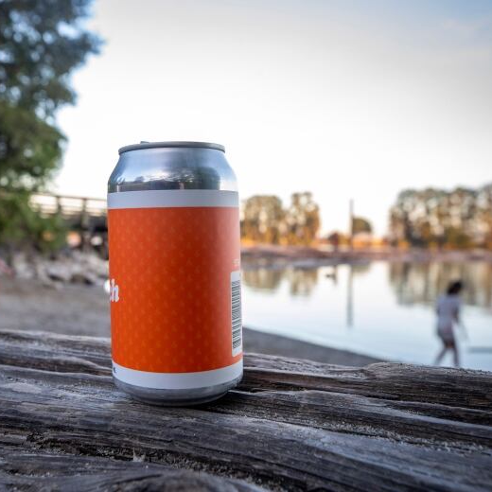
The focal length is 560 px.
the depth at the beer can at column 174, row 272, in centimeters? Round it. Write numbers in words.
twenty-six centimetres
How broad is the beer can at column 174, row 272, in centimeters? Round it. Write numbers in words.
six centimetres
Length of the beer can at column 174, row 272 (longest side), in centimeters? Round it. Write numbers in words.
twelve centimetres
